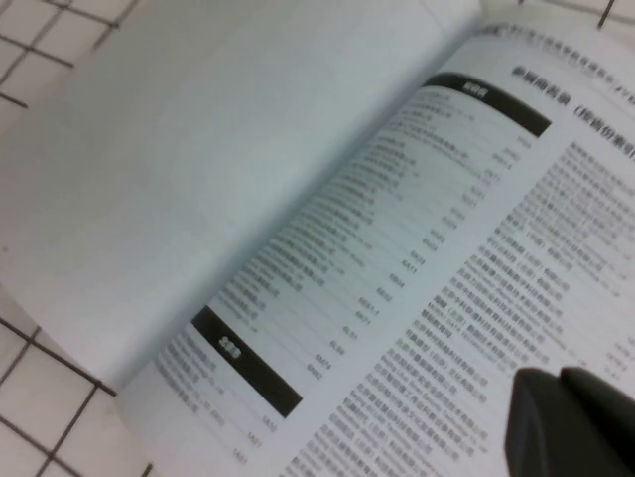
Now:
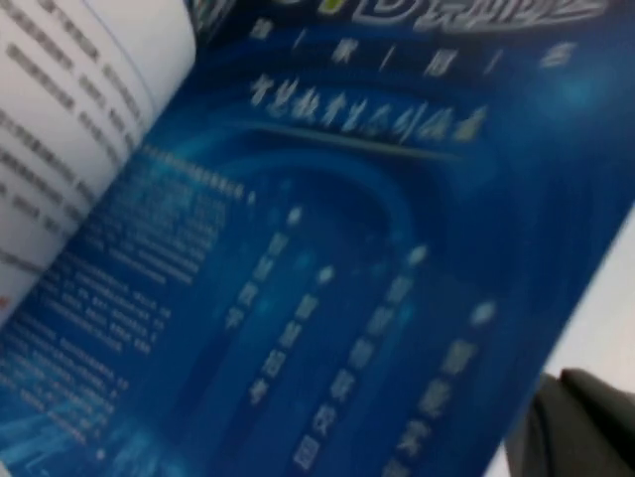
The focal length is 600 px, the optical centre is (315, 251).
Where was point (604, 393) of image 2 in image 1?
on the gripper
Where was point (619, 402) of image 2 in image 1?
on the gripper
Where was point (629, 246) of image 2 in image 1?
out of view
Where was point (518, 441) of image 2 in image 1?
on the gripper
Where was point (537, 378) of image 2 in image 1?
on the gripper
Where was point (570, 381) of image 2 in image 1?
on the gripper
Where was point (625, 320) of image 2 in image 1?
out of view
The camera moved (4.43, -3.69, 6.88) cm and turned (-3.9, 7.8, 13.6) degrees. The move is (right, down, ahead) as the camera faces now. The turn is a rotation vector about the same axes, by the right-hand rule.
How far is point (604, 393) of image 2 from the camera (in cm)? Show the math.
Same point in image 1: it moves with the camera, so can't triangulate
Depth by eye: about 10.3 cm
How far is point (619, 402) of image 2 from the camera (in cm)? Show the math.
Same point in image 1: it moves with the camera, so can't triangulate
Depth by eye: about 9.9 cm
